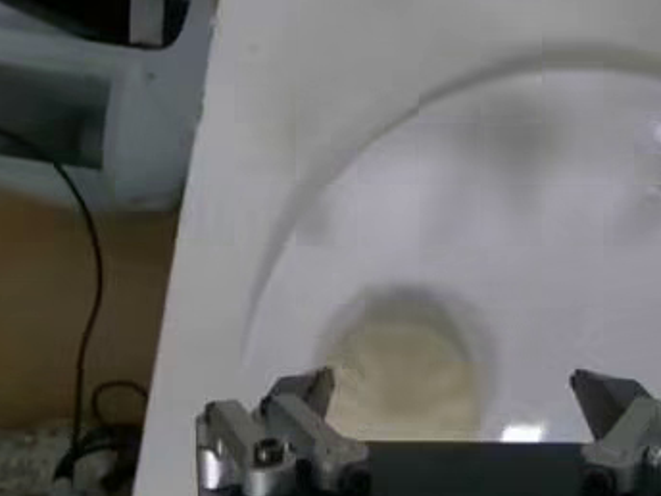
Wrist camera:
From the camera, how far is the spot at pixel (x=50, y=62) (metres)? 0.884 m
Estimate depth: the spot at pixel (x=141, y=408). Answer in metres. 1.081 m
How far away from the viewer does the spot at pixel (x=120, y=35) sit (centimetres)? 86.6 cm
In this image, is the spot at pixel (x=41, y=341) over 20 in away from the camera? yes
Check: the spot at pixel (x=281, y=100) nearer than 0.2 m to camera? no
